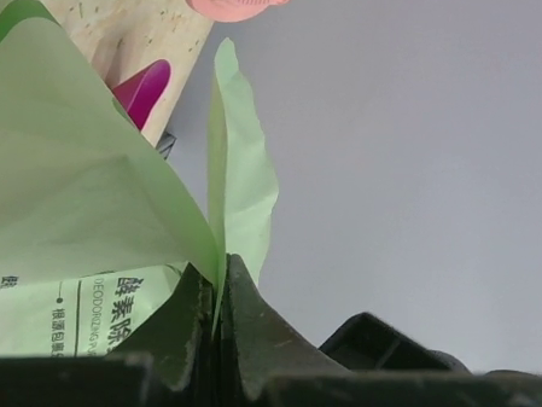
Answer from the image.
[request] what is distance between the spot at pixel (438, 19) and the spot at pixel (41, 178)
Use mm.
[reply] 717 millimeters
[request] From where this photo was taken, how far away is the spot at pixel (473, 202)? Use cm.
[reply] 84.7 centimeters
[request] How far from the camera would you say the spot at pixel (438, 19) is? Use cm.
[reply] 75.1 centimeters
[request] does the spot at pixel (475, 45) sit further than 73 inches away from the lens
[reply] No
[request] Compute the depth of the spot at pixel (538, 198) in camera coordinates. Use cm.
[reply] 81.9 centimeters
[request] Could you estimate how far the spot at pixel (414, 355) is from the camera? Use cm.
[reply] 26.3 centimeters
